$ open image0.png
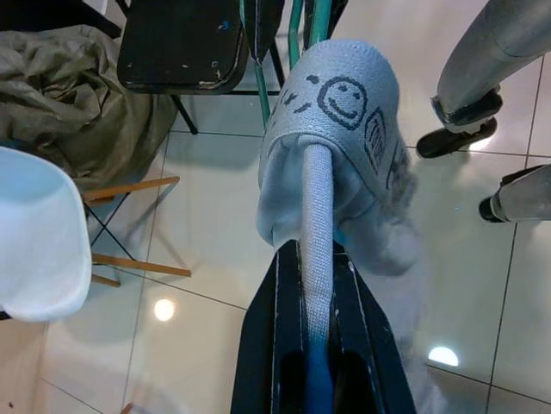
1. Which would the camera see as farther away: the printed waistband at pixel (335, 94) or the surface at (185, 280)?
the surface at (185, 280)
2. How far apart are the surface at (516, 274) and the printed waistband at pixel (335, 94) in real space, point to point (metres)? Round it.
about 0.96 metres
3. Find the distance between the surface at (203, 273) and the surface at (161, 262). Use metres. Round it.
about 0.17 metres
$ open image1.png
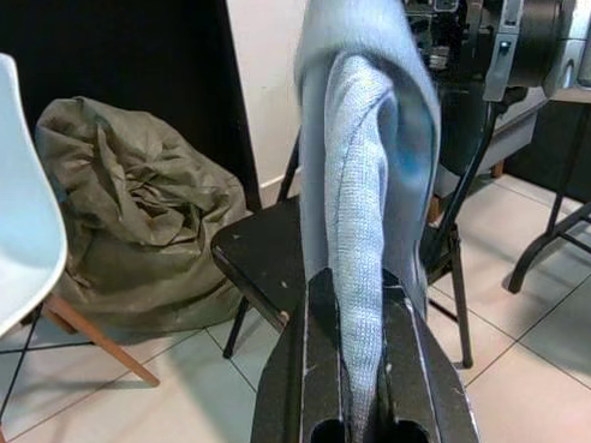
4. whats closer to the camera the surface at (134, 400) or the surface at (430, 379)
the surface at (430, 379)
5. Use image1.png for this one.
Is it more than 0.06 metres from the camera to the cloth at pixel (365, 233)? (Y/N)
Y
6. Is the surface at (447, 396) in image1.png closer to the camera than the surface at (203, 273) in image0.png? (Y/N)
Y
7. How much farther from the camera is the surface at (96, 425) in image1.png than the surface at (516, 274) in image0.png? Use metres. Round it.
0.19 metres
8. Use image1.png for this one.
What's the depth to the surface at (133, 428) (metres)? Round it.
about 1.03 metres
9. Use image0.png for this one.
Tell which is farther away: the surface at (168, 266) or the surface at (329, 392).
the surface at (168, 266)
